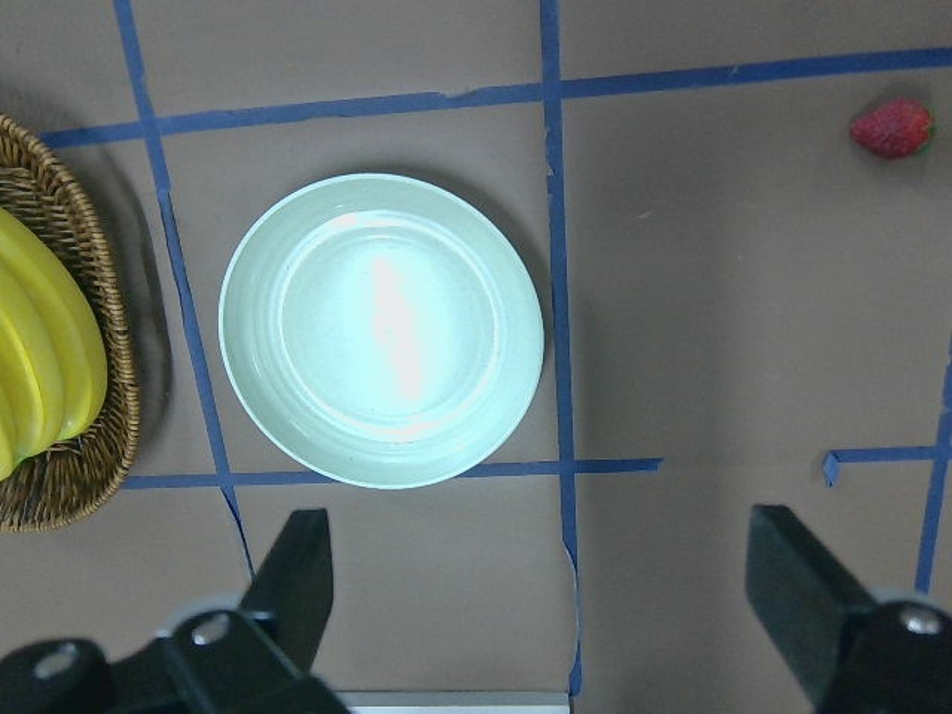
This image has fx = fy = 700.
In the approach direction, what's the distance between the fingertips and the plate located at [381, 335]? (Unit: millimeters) It's 278 mm.
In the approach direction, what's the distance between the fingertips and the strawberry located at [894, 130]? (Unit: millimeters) It's 233 mm.
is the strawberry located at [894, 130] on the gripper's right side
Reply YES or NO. YES
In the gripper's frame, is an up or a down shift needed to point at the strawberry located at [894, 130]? The gripper should go up.
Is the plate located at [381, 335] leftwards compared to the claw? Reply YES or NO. YES
